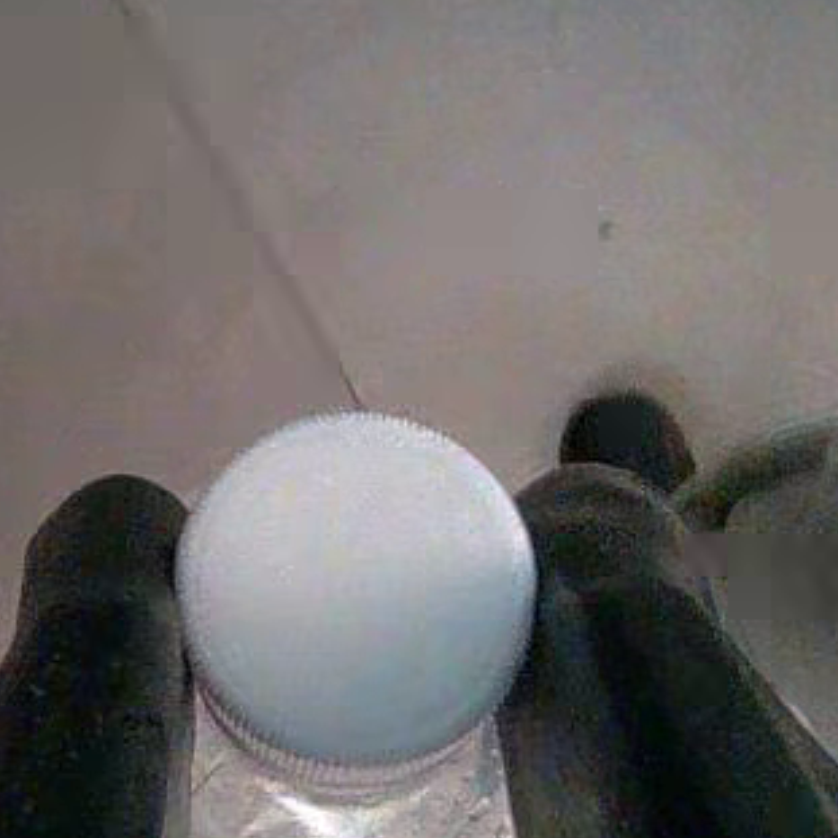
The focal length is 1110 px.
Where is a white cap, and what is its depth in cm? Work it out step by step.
Location: (357, 559)
Opposite edges: (357, 413), (357, 769)
Apparent size = 769 - 413 = 356 px
Actual size: about 2.9 cm
Distance from the camera = focal length * actual size / apparent size = 1110 * 2.9 / 356 = 9.0 cm
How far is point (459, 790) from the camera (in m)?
0.098
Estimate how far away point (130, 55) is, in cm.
59.8
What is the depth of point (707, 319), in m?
0.548
